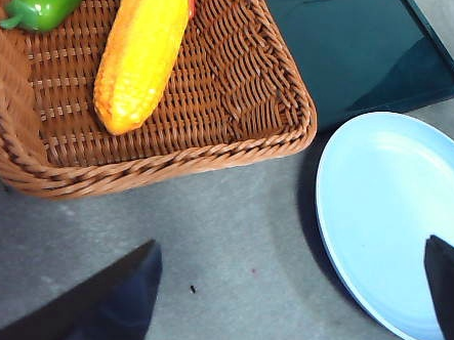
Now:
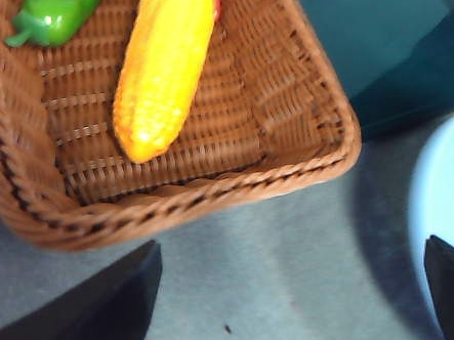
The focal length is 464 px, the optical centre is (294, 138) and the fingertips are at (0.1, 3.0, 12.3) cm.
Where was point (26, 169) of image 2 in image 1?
[15, 130]
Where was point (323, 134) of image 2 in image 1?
[284, 119]
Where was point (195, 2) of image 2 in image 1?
out of view
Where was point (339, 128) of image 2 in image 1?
[298, 113]
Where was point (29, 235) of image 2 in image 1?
[15, 182]
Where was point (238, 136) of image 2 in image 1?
[207, 121]
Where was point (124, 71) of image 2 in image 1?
[105, 54]
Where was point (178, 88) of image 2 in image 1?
[154, 70]
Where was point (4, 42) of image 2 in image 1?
out of view
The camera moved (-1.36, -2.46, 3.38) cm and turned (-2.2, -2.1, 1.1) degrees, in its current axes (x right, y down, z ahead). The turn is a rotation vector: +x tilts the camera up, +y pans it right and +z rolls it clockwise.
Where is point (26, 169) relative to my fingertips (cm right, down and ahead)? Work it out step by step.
In image 1: (15, 130)
Lens distortion: small
Without the rotation = (15, 130) rotated by (2.2, 2.1, -1.1) degrees = (37, 118)
Disparity in y = 118 - 169 = -51 px
Pixels from centre = 118 - 138 = -20 px
Depth = (focal length · move down - pixels from centre · move ahead) / disparity = (464 · (-2.46) - (-20) · 3.38) / (-51) = (-1141.44 - (-67.6)) / (-51) = -1073.84 / (-51) = 21.1 cm
Right of the camera = (x - centre x) · depth / focal length = (26 - 294) · 21.1 / 464 = -12.2 cm
Down from the camera = (y - centre y) · depth / focal length = (169 - 138) · 21.1 / 464 = 1.4 cm
Offset = (right, down, depth) - fingertips = (-12.2, 1.4, 21.1) - (0.1, 3.0, 12.3) = (-12.3, -1.6, 8.8) cm
Is that point where the fingertips would close? no
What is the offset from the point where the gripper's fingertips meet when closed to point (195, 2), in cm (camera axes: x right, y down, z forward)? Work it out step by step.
In image 1: out of view, so can't triangulate
Depth ≈ 29.2 cm
Right of the camera = (x - centre x) · depth / focal length = (195 - 294) · 29.2 / 464 = -6.2 cm
Down from the camera = (y - centre y) · depth / focal length = (2 - 138) · 29.2 / 464 = -8.6 cm
Offset = (right, down, depth) - fingertips = (-6.2, -8.6, 29.2) - (0.1, 3.0, 12.3) = (-6.3, -11.6, 16.9) cm
Is that point where the fingertips would close? no
